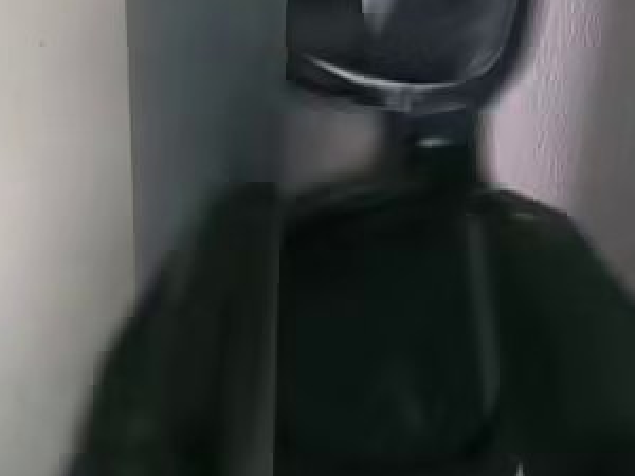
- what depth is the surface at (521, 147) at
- 17.2 cm.
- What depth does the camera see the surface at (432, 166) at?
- 13.6 cm.
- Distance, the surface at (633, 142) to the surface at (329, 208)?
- 7.4 cm.
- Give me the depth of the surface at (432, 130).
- 13.6 cm.
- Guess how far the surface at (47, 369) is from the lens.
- 16.3 cm.
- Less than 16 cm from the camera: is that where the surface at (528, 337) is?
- Yep.
